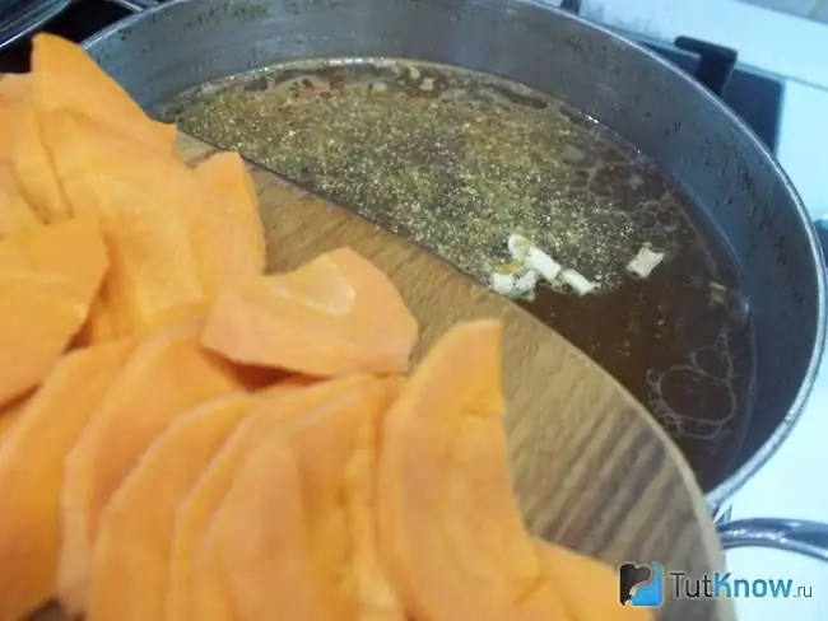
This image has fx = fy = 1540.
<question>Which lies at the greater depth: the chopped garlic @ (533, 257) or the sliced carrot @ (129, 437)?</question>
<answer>The chopped garlic.</answer>
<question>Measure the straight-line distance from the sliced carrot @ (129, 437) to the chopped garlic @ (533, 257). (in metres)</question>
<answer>0.18 metres.</answer>
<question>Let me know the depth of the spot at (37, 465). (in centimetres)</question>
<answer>33 centimetres.</answer>
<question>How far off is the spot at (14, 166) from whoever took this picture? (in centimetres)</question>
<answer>36 centimetres.</answer>
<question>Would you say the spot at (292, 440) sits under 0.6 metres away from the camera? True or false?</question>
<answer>True.</answer>
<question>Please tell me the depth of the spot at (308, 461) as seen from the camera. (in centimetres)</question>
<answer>32 centimetres.</answer>
